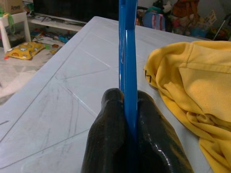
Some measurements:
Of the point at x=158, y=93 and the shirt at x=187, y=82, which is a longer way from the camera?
The point at x=158, y=93.

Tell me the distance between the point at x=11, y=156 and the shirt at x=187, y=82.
219 millimetres.

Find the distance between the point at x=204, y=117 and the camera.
190 millimetres.

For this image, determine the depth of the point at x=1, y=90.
1140 millimetres.

